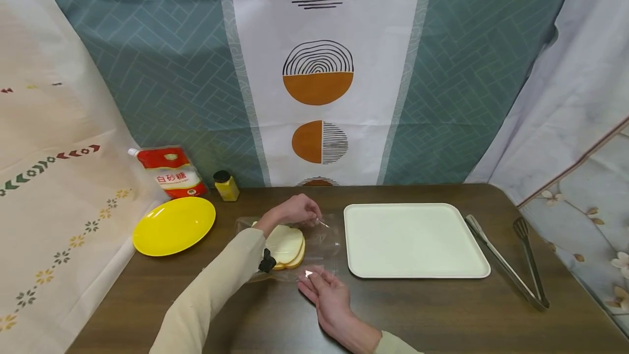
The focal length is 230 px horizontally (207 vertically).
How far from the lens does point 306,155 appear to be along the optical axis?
655mm

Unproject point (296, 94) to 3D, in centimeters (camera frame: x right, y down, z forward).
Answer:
(-4.7, -20.8, 52.1)

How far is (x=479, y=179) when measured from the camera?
701 millimetres

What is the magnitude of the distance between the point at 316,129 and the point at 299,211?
9.57 inches

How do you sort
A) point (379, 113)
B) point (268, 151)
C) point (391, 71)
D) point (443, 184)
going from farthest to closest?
point (443, 184) → point (268, 151) → point (379, 113) → point (391, 71)

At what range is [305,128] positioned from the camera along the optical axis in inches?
23.69

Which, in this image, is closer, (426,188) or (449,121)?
(449,121)

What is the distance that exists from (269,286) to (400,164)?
0.490m

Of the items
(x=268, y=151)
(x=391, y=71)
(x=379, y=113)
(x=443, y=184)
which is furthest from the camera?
(x=443, y=184)

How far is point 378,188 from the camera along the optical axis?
2.437 feet

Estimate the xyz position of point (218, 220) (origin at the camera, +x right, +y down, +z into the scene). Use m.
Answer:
(-0.278, 0.132, 0.651)

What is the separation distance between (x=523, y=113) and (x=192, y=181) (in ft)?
2.970

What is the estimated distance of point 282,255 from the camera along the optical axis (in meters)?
0.522

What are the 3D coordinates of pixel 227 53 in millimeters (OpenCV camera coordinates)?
(-164, -250, 420)

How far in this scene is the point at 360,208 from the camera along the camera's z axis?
62.8cm

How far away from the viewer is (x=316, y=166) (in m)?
0.685

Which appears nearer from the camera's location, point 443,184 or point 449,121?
point 449,121

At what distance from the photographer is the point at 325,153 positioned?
2.132ft

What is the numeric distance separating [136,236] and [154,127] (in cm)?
30.5

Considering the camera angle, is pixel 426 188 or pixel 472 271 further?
pixel 426 188

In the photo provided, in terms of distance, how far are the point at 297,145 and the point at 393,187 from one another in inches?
13.41

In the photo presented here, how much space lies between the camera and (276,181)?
0.717 metres

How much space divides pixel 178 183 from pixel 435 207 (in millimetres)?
702
